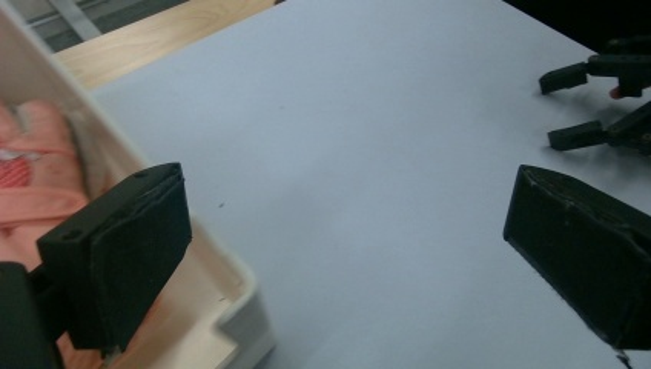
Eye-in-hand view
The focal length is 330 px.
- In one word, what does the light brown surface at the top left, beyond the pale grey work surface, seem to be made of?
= Wood
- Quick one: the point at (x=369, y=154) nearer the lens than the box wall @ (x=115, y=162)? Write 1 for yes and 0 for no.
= 0
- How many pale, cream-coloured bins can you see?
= Just one
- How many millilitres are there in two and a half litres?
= There are 2,500 millilitres in two and a half litres.
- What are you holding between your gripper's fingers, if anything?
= I'm not holding anything, as the space between my fingers is empty.
